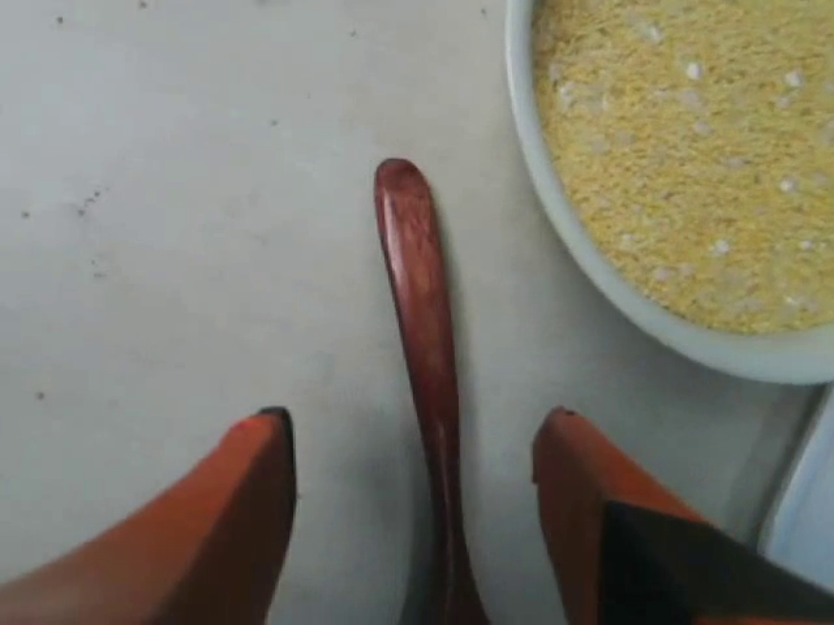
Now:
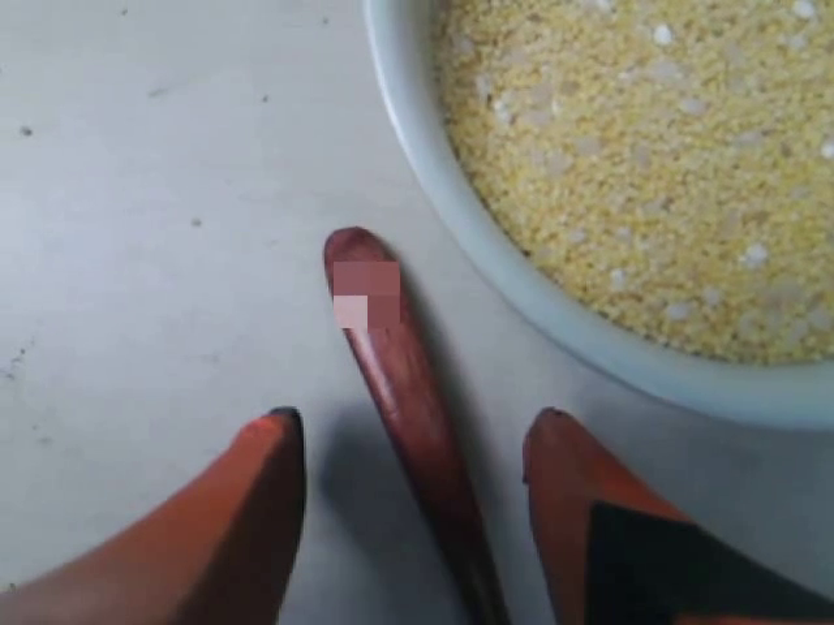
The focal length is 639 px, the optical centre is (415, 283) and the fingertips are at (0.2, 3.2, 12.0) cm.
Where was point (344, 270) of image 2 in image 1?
[393, 196]
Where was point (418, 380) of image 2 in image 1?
[434, 295]
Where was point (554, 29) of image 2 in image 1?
[615, 43]
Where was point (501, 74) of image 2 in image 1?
[567, 67]
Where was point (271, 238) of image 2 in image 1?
[332, 150]
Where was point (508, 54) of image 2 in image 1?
[576, 53]
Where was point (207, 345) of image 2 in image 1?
[256, 224]
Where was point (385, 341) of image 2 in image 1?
[414, 259]
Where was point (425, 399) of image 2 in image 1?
[437, 312]
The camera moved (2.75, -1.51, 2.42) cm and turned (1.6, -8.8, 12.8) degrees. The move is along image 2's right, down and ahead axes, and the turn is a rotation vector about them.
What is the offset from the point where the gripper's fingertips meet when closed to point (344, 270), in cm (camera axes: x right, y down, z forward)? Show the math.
Same point in image 1: (393, 196)
Lens distortion: small
Corrected for the turn = (393, 196) rotated by (-1.6, 8.8, -12.8) degrees = (474, 210)
Disparity in x = 474 - 344 = 130 px
Pixels from centre = 474 - 415 = 59 px
Depth = (focal length * move right - pixels from centre * move ahead) / disparity = (639 * 2.75 - 59 * 2.42) / 130 = (1757.25 - 142.78) / 130 = 1614.47 / 130 = 12.4 cm
Right of the camera = (x - centre x) * depth / focal length = (344 - 415) * 12.4 / 639 = -1.4 cm
Down from the camera = (y - centre y) * depth / focal length = (270 - 283) * 12.4 / 639 = -0.3 cm
Offset = (right, down, depth) - fingertips = (-1.4, -0.3, 12.4) - (0.2, 3.2, 12.0) = (-1.6, -3.5, 0.4) cm
Between the fingers? no
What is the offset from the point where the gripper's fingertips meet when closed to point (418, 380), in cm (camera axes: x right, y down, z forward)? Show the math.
Same point in image 1: (434, 295)
Lens distortion: small
Corrected for the turn = (434, 295) rotated by (-1.6, 8.8, -12.8) degrees = (537, 297)
Disparity in x = 537 - 418 = 119 px
Pixels from centre = 537 - 415 = 122 px
Depth = (focal length * move right - pixels from centre * move ahead) / disparity = (639 * 2.75 - 122 * 2.42) / 119 = (1757.25 - 295.24) / 119 = 1462.01 / 119 = 12.3 cm
Right of the camera = (x - centre x) * depth / focal length = (418 - 415) * 12.3 / 639 = 0.1 cm
Down from the camera = (y - centre y) * depth / focal length = (380 - 283) * 12.3 / 639 = 1.9 cm
Offset = (right, down, depth) - fingertips = (0.1, 1.9, 12.3) - (0.2, 3.2, 12.0) = (-0.1, -1.3, 0.3) cm
Between the fingers? maybe
